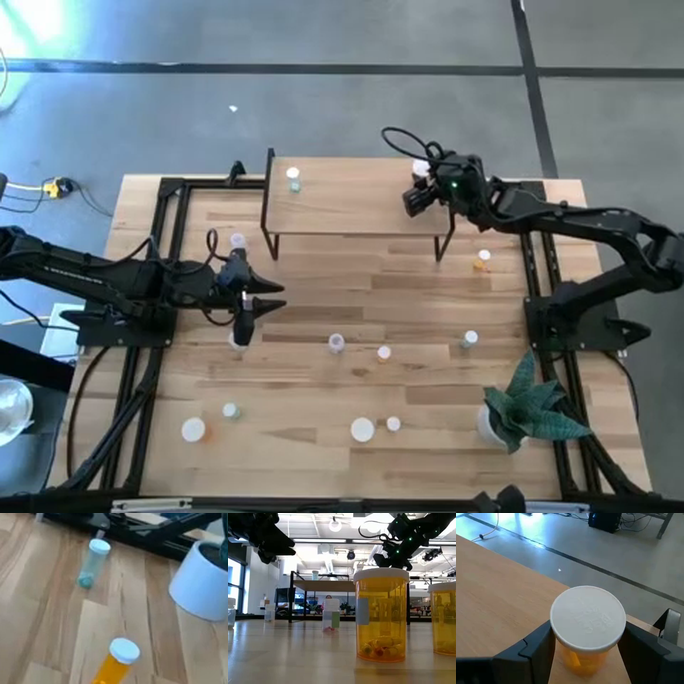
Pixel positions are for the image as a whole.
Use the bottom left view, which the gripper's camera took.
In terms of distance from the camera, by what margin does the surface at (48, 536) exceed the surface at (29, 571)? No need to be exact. 4 in
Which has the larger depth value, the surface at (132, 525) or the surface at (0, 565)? the surface at (132, 525)
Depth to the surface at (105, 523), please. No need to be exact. 26 in
